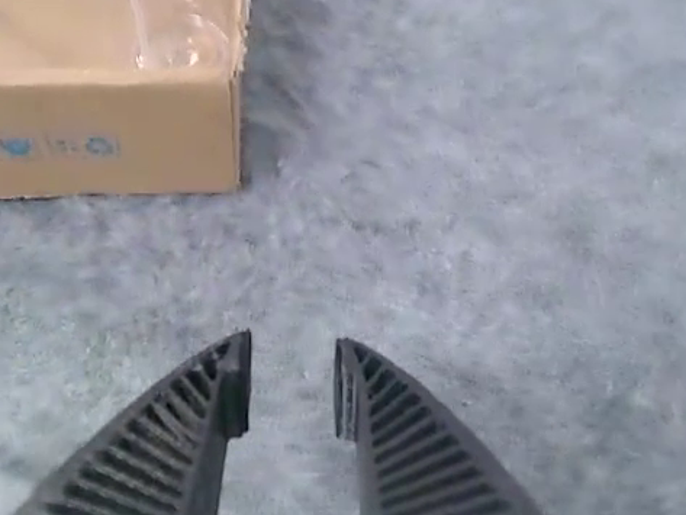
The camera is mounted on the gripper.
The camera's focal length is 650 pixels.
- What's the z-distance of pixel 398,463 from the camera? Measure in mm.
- 98 mm.
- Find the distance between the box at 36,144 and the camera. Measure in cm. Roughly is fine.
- 18 cm.
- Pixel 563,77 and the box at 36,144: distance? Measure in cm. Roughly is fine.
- 20 cm.
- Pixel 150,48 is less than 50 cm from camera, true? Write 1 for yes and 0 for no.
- 1
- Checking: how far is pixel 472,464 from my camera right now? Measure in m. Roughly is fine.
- 0.10 m.
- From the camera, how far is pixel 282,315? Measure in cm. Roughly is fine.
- 20 cm.
